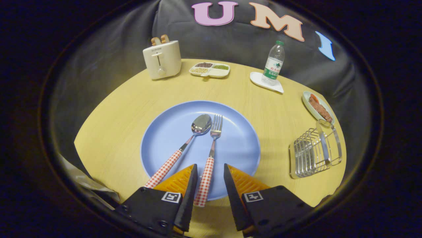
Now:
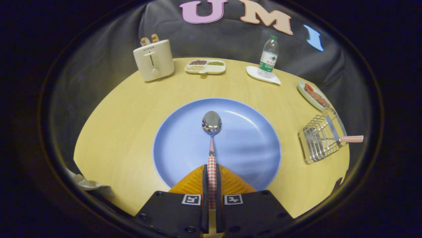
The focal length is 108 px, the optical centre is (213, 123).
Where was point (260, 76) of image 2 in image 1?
[262, 83]
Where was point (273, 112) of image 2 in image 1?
[267, 121]
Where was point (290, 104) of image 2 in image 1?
[288, 114]
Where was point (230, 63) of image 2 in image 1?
[235, 67]
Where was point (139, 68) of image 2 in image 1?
[148, 67]
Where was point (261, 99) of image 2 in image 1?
[258, 107]
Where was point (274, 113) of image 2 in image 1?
[268, 122]
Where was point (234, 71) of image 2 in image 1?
[238, 76]
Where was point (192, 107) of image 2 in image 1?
[185, 109]
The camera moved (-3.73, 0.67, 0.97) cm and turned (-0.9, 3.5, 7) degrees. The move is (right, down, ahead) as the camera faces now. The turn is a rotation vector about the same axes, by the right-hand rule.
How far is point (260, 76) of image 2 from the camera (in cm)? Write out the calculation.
Same point in image 1: (262, 83)
Lens distortion: too large to triangulate
Depth by eye ~ 36.0 cm
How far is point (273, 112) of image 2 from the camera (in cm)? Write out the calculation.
Same point in image 1: (267, 121)
Lens distortion: too large to triangulate
Depth by eye ~ 24.7 cm
